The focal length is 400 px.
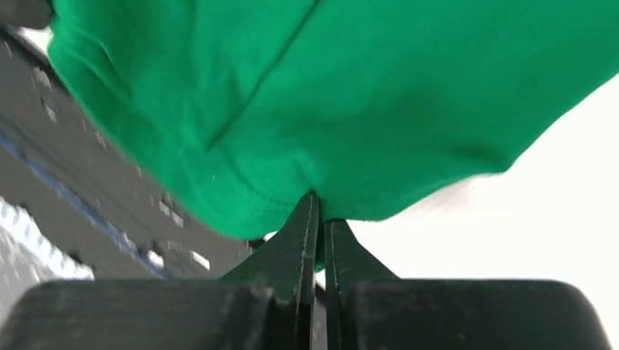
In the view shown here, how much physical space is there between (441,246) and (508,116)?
0.226 feet

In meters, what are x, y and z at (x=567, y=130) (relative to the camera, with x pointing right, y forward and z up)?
(0.105, 0.155, 0.018)

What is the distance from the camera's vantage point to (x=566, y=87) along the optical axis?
14.6cm

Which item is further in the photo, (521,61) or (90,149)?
(90,149)

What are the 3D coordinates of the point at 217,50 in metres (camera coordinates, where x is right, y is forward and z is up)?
(-0.041, 0.182, 0.057)

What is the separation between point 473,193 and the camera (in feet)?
0.576

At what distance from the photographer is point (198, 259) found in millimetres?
242

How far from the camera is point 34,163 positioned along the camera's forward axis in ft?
0.868

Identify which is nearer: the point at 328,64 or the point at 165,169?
the point at 328,64

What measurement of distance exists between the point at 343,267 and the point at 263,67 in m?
0.119

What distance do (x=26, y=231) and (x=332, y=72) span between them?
0.254 m

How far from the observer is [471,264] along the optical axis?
0.185 metres

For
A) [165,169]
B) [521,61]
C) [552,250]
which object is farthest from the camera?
[165,169]

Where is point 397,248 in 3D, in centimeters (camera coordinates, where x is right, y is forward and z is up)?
(4.4, 19.6, -3.7)

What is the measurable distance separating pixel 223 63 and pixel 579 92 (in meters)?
0.149

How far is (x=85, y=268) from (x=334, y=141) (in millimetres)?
211

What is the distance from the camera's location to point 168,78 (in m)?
0.183

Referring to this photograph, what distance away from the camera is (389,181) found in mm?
159

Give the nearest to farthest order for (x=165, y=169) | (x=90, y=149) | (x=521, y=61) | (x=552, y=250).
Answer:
1. (x=521, y=61)
2. (x=552, y=250)
3. (x=165, y=169)
4. (x=90, y=149)

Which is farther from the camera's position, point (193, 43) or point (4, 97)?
point (4, 97)

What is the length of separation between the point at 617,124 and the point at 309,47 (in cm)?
12.9

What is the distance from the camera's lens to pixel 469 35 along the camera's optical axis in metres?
0.150

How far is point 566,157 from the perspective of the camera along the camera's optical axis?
0.518 ft
